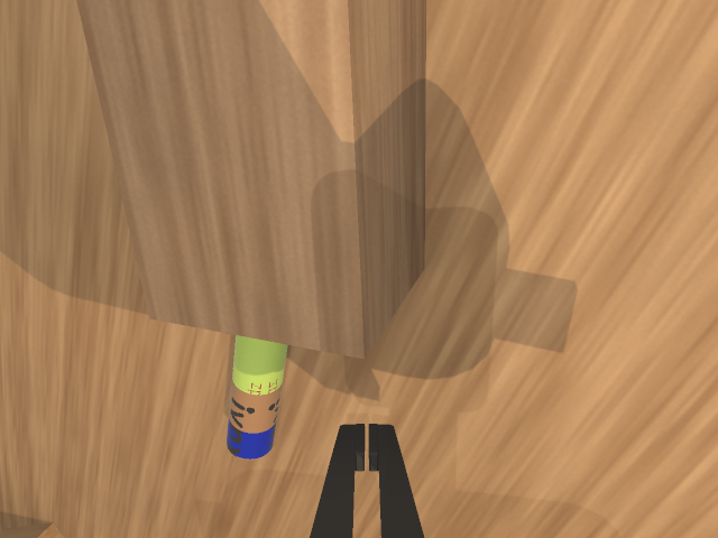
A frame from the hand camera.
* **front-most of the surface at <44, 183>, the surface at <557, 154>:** surface at <557, 154>
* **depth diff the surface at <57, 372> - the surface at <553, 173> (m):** 0.096
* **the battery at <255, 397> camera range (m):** 0.158
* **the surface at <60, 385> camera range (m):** 0.215
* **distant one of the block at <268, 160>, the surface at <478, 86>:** surface at <478, 86>
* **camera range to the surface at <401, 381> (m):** 0.154
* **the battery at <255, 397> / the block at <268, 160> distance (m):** 0.085
